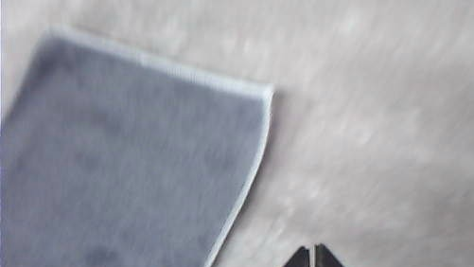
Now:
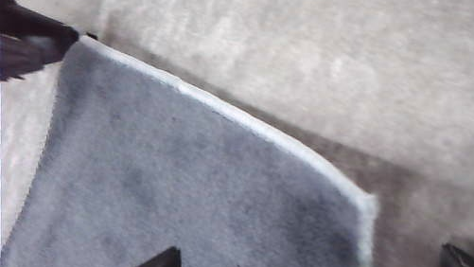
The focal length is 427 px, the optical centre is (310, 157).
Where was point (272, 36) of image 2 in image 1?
[207, 29]
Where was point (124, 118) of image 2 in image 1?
[91, 79]
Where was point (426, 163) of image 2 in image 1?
[294, 86]
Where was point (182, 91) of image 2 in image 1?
[141, 60]
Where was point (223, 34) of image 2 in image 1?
[172, 27]
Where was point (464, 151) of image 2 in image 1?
[311, 79]
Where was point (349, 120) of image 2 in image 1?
[254, 70]
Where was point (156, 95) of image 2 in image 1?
[119, 63]
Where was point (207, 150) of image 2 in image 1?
[162, 93]
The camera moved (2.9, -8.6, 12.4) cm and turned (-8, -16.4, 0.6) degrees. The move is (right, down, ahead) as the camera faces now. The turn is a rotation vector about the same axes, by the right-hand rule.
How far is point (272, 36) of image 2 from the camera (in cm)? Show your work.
Match in image 1: (207, 29)
Lens distortion: small
Without the rotation = (207, 29) rotated by (8, 16.4, -0.6) degrees = (328, -34)
Disparity in y = -34 − 36 = -70 px
Pixels from centre = -34 − 157 = -191 px
Depth = (focal length × move down − pixels from centre × move ahead) / disparity = (427 × (-8.6) − (-191) × 12.4) / (-70) = (-3672.2 − (-2368.4)) / (-70) = -1303.8 / (-70) = 18.6 cm
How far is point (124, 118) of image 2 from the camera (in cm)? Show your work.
Match in image 1: (91, 79)
Lens distortion: small
Without the rotation = (91, 79) rotated by (8, 16.4, -0.6) degrees = (223, 27)
Disparity in x = 223 − 124 = 99 px
Pixels from centre = 223 − 310 = -87 px
Depth = (focal length × move right − pixels from centre × move ahead) / disparity = (427 × 2.9 − (-87) × 12.4) / 99 = (1238.3 − (-1078.8)) / 99 = 2317.1 / 99 = 23.4 cm
